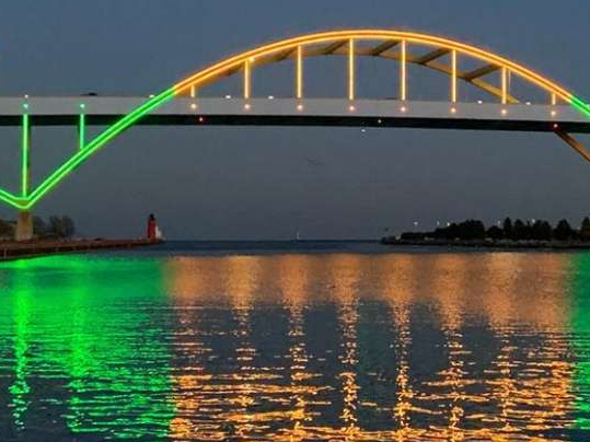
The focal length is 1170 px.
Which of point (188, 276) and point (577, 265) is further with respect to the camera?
point (577, 265)

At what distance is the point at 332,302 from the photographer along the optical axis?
34.9 m

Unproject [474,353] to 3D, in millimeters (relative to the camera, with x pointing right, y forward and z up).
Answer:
(3055, 19815, -2264)

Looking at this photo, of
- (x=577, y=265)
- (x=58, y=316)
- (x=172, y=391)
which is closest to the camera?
(x=172, y=391)

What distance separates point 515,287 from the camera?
45288 millimetres

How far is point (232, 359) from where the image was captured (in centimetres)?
1904

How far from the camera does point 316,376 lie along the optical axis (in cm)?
1671

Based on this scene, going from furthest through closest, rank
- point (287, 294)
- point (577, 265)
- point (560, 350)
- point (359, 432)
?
point (577, 265) > point (287, 294) > point (560, 350) > point (359, 432)

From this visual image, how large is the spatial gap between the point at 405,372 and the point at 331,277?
39605mm

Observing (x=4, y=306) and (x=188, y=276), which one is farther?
(x=188, y=276)

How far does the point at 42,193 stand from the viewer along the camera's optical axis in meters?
78.4

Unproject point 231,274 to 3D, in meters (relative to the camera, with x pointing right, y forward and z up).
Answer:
(-3.28, 60.83, -2.75)

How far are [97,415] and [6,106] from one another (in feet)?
229

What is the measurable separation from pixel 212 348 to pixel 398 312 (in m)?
10.3

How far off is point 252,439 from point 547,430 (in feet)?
10.2

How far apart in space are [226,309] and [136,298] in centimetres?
701

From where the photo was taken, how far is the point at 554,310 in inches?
1241

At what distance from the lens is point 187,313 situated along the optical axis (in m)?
30.3

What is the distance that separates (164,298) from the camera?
37931 mm

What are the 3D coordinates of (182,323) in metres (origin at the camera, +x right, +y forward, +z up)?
(-2.57, 26.87, -2.34)

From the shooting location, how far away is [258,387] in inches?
613

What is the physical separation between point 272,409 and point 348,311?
56.7ft

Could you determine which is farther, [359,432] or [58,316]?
[58,316]
